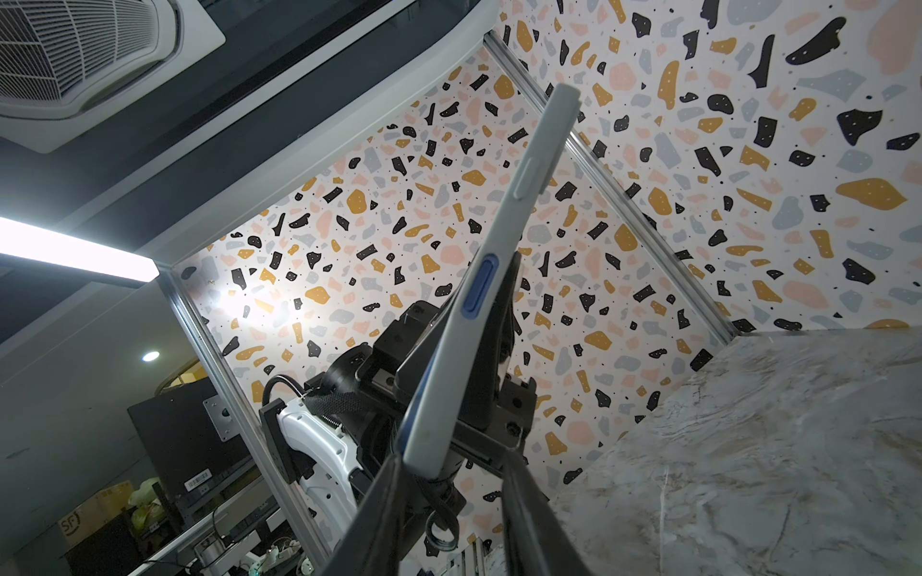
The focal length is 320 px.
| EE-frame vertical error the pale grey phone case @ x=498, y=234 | up: 5.5 cm |
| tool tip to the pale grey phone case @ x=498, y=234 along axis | 3.9 cm |
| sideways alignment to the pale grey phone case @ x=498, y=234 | right: 1.3 cm |
